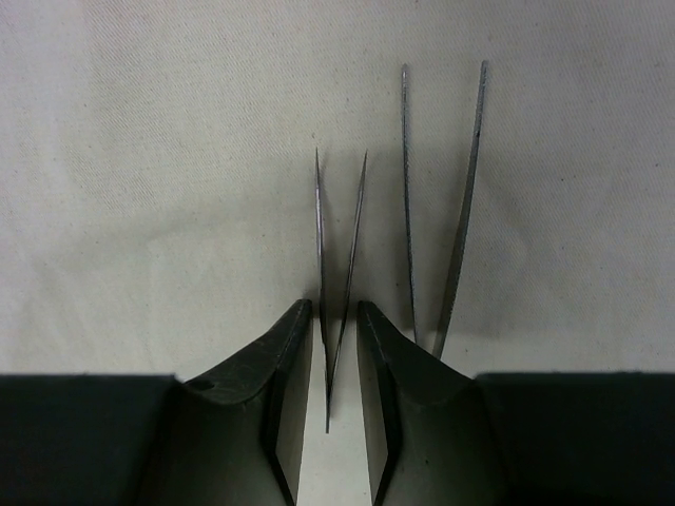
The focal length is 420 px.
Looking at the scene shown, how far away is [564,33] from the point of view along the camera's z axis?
0.103 metres

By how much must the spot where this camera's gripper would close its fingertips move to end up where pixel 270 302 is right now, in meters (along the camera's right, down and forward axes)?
(-0.021, 0.000, 0.003)

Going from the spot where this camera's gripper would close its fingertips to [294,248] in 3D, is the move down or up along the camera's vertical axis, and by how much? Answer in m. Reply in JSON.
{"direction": "up", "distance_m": 0.020}

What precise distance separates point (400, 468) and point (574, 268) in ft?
0.330

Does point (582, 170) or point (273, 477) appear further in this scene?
point (582, 170)

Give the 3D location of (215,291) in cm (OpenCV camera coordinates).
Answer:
(-4.4, 1.5, 15.3)

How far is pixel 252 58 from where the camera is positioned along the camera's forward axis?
115mm

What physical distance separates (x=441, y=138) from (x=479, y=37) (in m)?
0.027

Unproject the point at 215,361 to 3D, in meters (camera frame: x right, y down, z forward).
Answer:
(-0.049, 0.045, 0.169)

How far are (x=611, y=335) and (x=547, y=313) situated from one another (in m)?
0.024

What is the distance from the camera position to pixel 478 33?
0.106 m

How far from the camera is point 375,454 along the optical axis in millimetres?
81

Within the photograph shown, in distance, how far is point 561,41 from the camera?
10.4cm

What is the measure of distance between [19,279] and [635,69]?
0.217 meters

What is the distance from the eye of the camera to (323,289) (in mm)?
147

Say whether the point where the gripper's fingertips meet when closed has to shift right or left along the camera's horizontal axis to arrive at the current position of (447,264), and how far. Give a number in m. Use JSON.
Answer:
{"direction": "right", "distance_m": 0.040}

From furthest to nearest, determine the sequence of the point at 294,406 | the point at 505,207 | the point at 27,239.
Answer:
the point at 27,239, the point at 505,207, the point at 294,406

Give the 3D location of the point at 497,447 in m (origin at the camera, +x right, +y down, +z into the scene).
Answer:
(0.012, 0.014, 0.030)

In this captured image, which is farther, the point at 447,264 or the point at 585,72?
the point at 447,264

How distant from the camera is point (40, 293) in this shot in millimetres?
164

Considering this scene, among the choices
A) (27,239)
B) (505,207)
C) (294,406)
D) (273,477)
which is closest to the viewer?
(273,477)

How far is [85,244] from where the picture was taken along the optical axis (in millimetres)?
150

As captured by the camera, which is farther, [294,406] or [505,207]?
[505,207]

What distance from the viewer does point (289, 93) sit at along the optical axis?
0.387 feet

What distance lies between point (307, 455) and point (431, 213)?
0.130m

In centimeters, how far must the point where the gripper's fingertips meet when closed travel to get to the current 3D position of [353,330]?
1.5

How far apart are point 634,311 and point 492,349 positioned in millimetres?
47
